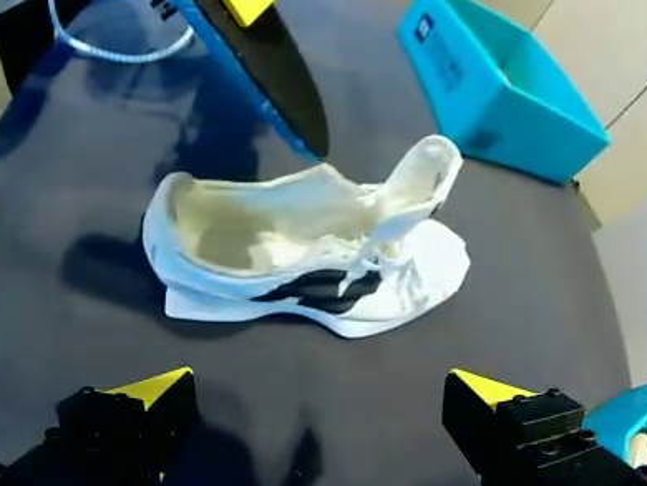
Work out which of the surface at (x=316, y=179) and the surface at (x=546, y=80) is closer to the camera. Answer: the surface at (x=316, y=179)
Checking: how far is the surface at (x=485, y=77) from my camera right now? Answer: 39.2 cm
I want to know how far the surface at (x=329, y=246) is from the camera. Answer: 21.5 cm
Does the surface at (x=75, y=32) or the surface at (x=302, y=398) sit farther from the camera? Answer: the surface at (x=75, y=32)
